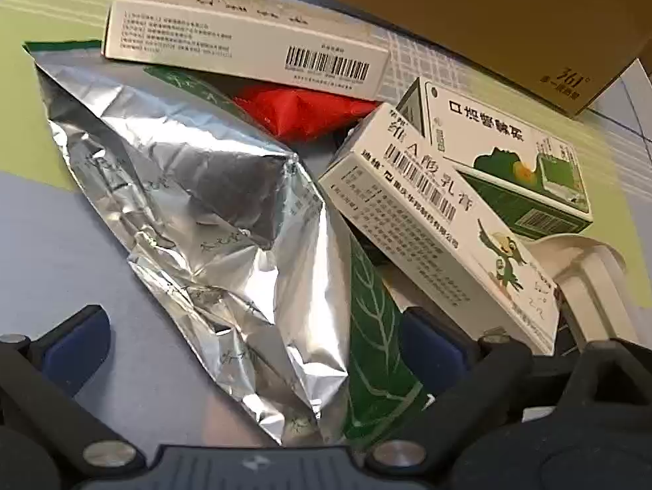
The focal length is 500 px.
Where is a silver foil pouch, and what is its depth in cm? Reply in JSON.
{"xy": [218, 214], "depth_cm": 15.9}
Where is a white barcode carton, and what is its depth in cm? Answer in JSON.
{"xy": [292, 43], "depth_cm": 20.0}
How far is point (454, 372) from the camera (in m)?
0.10
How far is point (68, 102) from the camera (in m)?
0.16
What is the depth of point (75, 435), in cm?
6.3
